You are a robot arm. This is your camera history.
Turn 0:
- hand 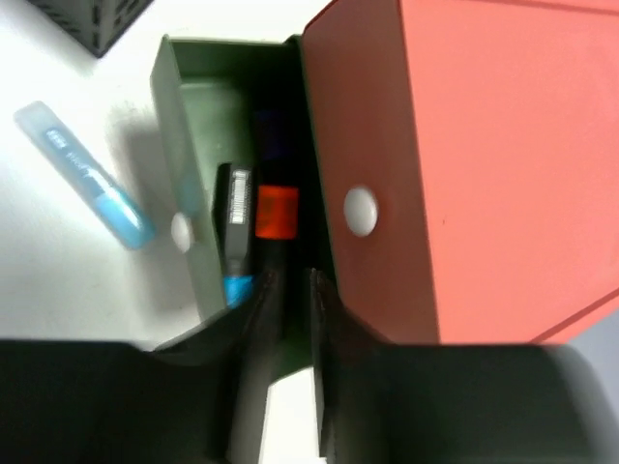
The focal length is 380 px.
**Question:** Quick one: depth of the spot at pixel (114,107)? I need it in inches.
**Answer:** 11.2 inches

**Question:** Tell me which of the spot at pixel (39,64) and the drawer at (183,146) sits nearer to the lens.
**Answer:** the drawer at (183,146)

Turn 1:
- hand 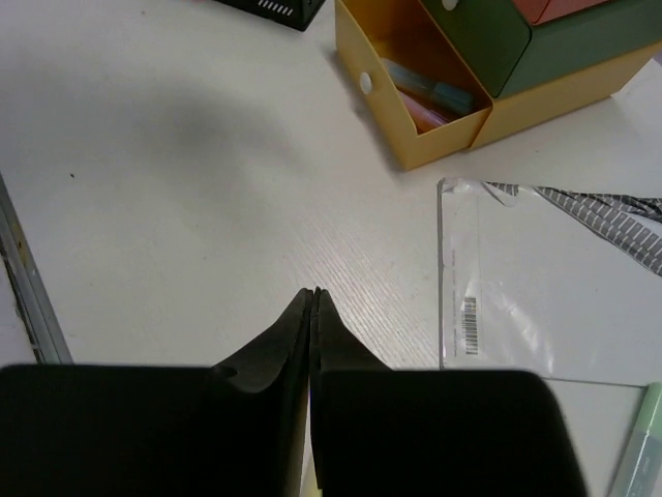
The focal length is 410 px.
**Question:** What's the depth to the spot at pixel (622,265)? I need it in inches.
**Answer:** 14.7 inches

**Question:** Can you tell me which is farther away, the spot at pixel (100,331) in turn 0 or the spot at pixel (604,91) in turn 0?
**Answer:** the spot at pixel (100,331) in turn 0

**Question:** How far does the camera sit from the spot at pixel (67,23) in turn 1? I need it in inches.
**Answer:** 18.8 inches

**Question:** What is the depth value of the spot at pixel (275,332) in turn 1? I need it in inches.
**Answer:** 3.9 inches

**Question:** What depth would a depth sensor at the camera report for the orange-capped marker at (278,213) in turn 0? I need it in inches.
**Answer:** 9.5 inches

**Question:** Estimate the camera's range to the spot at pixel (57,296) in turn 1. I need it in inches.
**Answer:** 14.0 inches

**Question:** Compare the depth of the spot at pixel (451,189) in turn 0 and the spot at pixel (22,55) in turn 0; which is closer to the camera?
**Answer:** the spot at pixel (451,189) in turn 0

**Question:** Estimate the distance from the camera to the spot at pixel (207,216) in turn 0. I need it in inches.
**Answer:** 7.1 inches

